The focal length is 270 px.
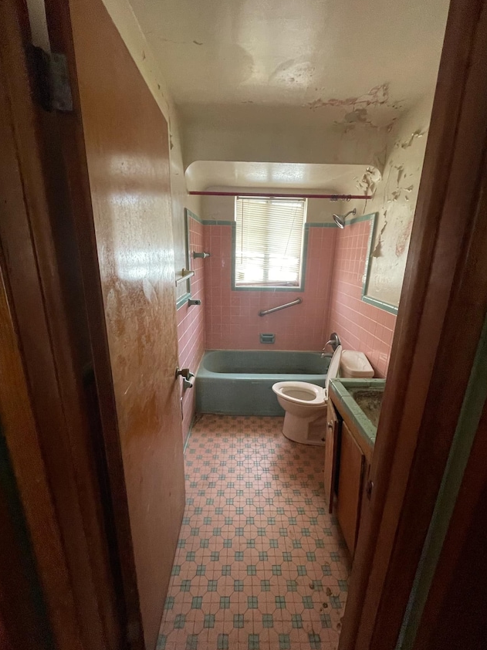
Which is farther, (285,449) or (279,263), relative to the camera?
(279,263)

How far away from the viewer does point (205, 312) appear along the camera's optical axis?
3160mm

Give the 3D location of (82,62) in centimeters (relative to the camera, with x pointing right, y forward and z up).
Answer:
(-33, 55, 55)

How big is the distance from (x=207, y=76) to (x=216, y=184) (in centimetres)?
137

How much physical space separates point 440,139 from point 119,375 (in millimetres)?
857

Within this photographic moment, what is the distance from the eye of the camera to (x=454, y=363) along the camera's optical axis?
0.46m

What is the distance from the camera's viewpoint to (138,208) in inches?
33.2

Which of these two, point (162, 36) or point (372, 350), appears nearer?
point (162, 36)

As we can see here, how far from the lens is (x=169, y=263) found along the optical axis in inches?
47.9

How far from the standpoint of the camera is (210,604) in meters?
1.20

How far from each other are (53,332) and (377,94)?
6.67ft

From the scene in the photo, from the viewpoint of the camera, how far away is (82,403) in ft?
2.12

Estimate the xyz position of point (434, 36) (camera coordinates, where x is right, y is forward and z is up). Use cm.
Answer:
(81, 112, 123)

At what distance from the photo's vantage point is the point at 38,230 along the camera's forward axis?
0.51 m

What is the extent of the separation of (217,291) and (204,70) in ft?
6.54

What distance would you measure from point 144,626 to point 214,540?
1.95ft

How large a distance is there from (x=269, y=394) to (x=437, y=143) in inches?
90.8

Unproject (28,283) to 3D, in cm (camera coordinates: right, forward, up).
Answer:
(-40, 49, 8)

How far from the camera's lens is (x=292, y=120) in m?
1.80

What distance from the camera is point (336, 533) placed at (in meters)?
1.52

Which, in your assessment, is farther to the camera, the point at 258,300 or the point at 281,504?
the point at 258,300

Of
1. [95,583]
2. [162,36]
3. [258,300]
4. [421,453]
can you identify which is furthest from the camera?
[258,300]

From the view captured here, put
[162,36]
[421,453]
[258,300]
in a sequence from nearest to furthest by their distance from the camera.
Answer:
[421,453], [162,36], [258,300]
